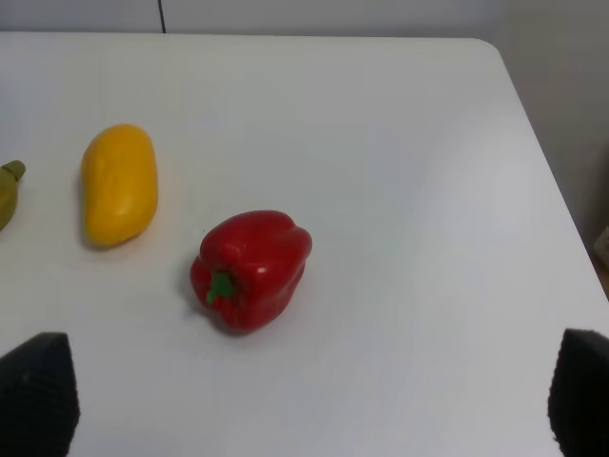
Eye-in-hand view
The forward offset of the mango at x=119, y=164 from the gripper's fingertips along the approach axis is 0.355 m.
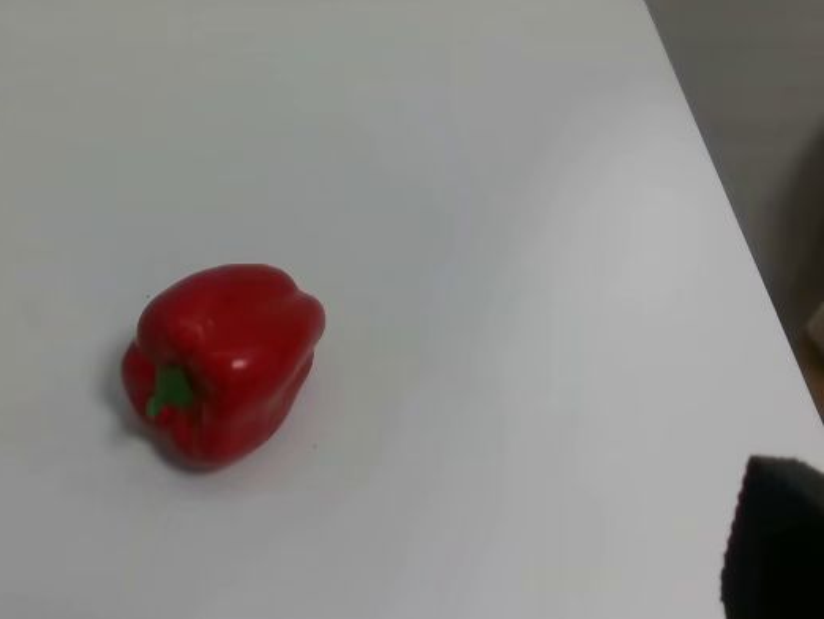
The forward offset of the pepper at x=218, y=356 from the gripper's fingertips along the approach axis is 0.237 m.
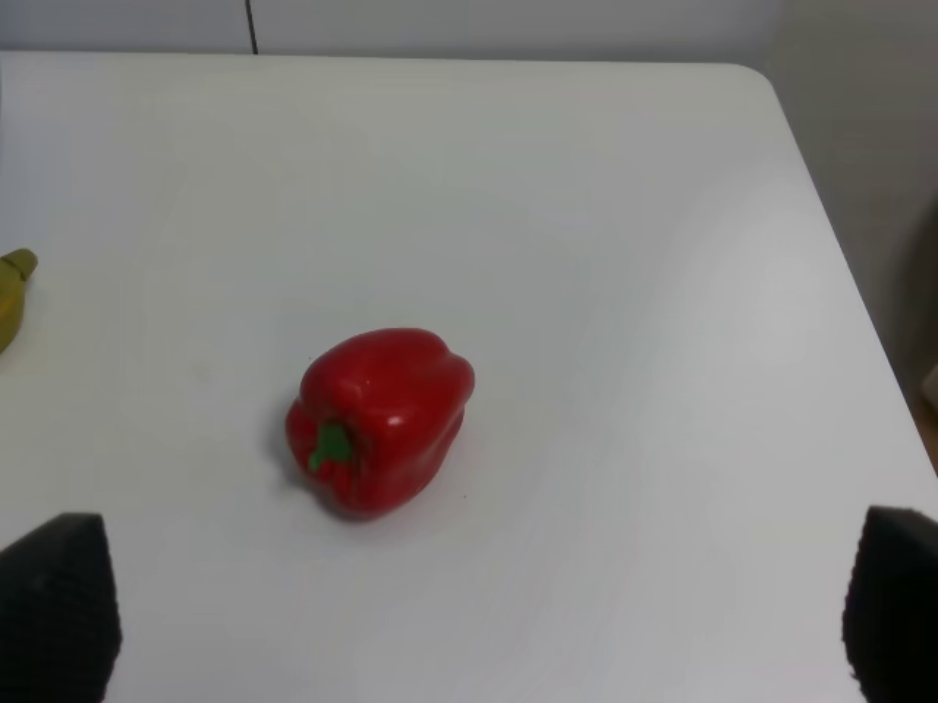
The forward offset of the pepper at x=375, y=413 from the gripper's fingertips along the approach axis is 0.237 m.
